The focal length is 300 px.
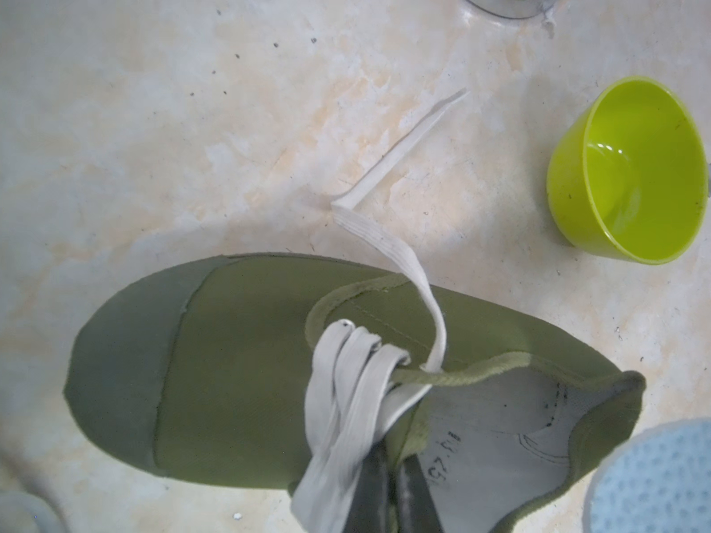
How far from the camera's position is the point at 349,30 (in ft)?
0.64

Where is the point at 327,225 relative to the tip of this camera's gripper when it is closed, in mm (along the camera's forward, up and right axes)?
(91, 76, -24)

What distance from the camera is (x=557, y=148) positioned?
0.20m

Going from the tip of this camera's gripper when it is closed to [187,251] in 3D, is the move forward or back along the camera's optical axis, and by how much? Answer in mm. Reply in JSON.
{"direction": "forward", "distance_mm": 75}

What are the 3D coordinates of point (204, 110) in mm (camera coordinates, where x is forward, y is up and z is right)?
(175, 80, -82)

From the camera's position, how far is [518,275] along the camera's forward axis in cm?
20.9

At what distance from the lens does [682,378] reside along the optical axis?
0.24m

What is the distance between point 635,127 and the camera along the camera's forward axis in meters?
0.20

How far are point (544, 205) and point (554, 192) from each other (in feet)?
0.08

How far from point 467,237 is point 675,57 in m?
0.28

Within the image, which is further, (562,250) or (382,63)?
(562,250)

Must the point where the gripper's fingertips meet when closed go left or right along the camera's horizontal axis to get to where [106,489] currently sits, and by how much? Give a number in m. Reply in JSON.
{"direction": "left", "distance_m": 0.130}

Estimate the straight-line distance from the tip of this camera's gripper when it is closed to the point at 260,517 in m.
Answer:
0.12

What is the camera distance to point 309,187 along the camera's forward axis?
0.601 ft

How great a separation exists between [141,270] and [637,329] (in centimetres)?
35.7

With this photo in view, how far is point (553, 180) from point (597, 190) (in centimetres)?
5.6

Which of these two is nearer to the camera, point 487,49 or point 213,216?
point 213,216

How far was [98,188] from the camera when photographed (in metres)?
0.16

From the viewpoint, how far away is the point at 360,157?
0.19 meters

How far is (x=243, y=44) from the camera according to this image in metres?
0.18

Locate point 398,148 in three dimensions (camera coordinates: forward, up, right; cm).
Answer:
(19.7, 7.2, 3.0)

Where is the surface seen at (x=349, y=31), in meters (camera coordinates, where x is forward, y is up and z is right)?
(0.195, 0.139, -0.003)

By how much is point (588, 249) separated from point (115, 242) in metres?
0.28

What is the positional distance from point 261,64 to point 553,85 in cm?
21.6
